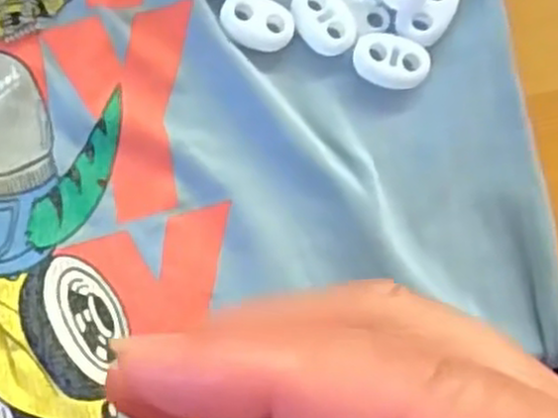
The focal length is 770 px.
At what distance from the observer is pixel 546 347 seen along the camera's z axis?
0.243m

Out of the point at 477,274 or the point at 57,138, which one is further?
the point at 477,274

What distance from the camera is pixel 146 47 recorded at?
8.98 inches

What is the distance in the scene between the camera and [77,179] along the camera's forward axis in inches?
8.55

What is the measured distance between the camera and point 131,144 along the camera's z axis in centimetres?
22.1

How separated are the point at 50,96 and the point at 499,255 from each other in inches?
5.45

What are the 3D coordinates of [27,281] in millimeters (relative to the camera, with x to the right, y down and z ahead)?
(-70, 21, 207)

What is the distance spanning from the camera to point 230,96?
23.0 centimetres

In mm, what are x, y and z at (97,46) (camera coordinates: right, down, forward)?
(-53, -48, 222)

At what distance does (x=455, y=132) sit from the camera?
0.250 m

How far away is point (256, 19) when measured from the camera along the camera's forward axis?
234 millimetres

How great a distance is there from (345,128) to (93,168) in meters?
0.075

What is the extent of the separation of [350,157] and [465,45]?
5.0 cm

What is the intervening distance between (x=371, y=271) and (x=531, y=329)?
4.8 cm

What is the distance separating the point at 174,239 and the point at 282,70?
0.061 metres

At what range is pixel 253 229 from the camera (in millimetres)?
227

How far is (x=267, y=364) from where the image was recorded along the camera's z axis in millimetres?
110

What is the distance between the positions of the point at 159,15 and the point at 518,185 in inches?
4.58

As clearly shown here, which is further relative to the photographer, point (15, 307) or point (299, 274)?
point (299, 274)

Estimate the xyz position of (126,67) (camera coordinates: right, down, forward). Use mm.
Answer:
(-45, -42, 225)

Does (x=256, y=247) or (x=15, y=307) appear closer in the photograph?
(x=15, y=307)
